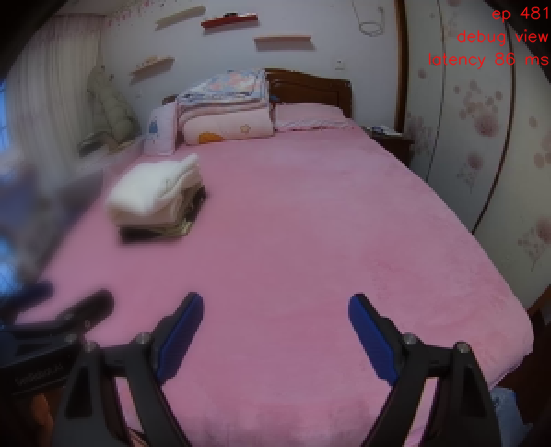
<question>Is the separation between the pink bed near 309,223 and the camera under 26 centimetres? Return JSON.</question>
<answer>{"result": false}</answer>
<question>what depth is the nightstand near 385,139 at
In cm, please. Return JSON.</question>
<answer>{"result_cm": 147.3}</answer>
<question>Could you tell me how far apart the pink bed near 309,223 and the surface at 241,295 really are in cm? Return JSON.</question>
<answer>{"result_cm": 28.3}</answer>
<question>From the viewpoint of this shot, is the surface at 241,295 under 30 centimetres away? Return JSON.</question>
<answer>{"result": false}</answer>
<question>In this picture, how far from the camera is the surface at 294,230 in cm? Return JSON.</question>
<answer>{"result_cm": 57.1}</answer>
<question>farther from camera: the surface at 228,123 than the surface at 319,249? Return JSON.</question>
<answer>{"result": true}</answer>
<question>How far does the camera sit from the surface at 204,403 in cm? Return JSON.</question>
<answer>{"result_cm": 25.8}</answer>
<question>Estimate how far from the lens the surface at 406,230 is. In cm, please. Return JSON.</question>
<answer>{"result_cm": 53.2}</answer>
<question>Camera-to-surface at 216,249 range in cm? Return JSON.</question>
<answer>{"result_cm": 53.2}</answer>
